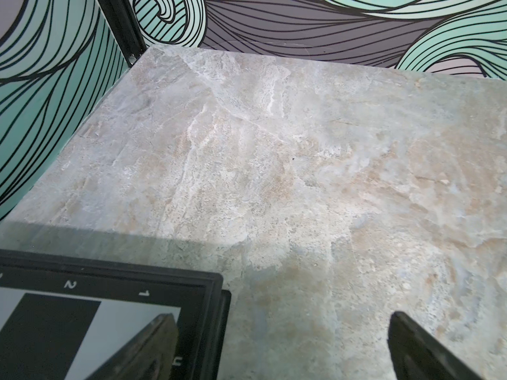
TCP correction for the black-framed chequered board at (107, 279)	Left by 91 mm; up by 0 mm
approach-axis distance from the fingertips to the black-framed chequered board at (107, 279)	22 mm
